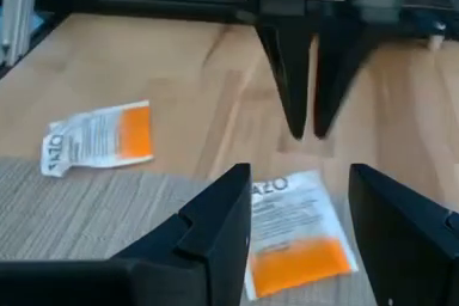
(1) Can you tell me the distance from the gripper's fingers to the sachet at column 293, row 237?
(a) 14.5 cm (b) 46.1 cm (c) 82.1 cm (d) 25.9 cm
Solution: (a) 14.5 cm
